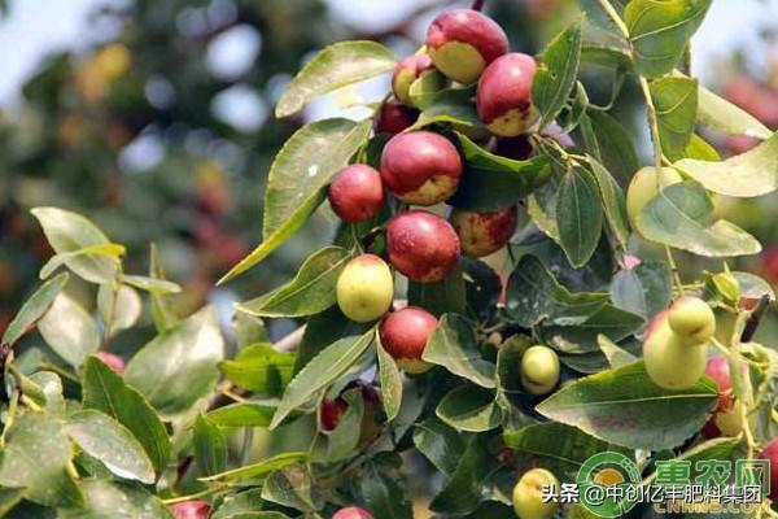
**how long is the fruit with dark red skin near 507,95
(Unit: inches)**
1.1 inches

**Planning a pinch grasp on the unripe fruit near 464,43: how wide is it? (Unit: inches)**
1.0 inches

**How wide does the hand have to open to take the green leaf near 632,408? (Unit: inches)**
1.1 inches

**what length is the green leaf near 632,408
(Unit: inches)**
2.2 inches

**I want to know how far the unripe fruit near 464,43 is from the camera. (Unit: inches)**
33.1 inches

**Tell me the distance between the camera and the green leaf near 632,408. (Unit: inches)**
30.3 inches

